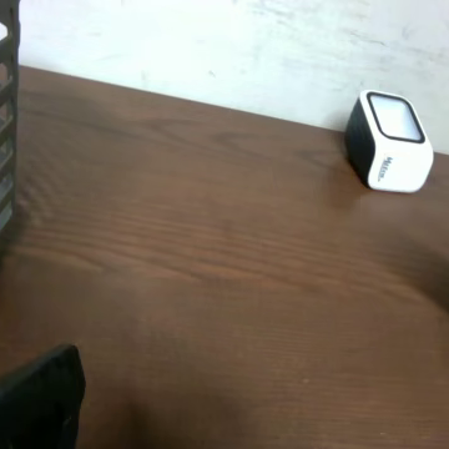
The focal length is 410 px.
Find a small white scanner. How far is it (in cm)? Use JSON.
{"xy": [388, 147], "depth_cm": 48.3}
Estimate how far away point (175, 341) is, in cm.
27.3
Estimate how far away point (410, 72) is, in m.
0.58
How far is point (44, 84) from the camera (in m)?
0.49
